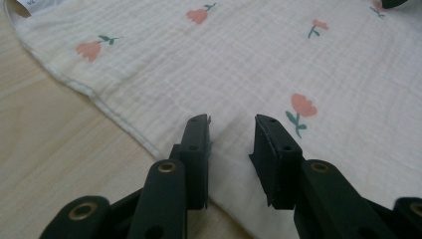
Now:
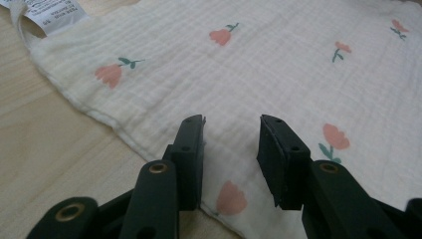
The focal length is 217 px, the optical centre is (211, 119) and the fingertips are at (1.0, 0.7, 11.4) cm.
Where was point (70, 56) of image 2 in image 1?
[53, 33]
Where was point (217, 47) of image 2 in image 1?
[193, 25]
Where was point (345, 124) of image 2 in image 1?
[315, 94]
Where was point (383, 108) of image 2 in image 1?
[354, 79]
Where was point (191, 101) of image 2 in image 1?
[165, 73]
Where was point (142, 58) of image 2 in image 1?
[121, 35]
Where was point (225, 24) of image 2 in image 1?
[203, 4]
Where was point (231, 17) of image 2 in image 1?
out of view
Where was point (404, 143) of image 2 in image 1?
[372, 112]
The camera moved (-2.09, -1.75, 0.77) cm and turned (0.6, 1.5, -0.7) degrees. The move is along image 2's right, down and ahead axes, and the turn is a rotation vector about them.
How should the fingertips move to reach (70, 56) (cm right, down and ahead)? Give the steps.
Same point in image 1: (53, 33)
Lens distortion: small
Corrected for the turn = (53, 33) rotated by (-0.6, -1.5, 0.7) degrees = (46, 32)
Disparity in x = 46 - 70 = -24 px
Pixels from centre = 46 - 211 = -165 px
Depth = (focal length × move right - pixels from centre × move ahead) / disparity = (217 × (-2.09) - (-165) × 0.77) / (-24) = (-453.53 - (-127.05)) / (-24) = -326.48 / (-24) = 13.6 cm
Right of the camera = (x - centre x) × depth / focal length = (70 - 211) × 13.6 / 217 = -8.8 cm
Down from the camera = (y - centre y) × depth / focal length = (56 - 119) × 13.6 / 217 = -3.9 cm
Offset = (right, down, depth) - fingertips = (-8.8, -3.9, 13.6) - (1.0, 0.7, 11.4) = (-9.8, -4.6, 2.2) cm
Between the fingers? no
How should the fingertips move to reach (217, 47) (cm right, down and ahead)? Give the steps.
Same point in image 1: (193, 25)
Lens distortion: small
Corrected for the turn = (193, 25) rotated by (-0.6, -1.5, 0.7) degrees = (188, 27)
Disparity in x = 188 - 217 = -29 px
Pixels from centre = 188 - 211 = -23 px
Depth = (focal length × move right - pixels from centre × move ahead) / disparity = (217 × (-2.09) - (-23) × 0.77) / (-29) = (-453.53 - (-17.71)) / (-29) = -435.82 / (-29) = 15.0 cm
Right of the camera = (x - centre x) × depth / focal length = (217 - 211) × 15.0 / 217 = 0.4 cm
Down from the camera = (y - centre y) × depth / focal length = (47 - 119) × 15.0 / 217 = -5.0 cm
Offset = (right, down, depth) - fingertips = (0.4, -5.0, 15.0) - (1.0, 0.7, 11.4) = (-0.6, -5.7, 3.6) cm
Between the fingers? no
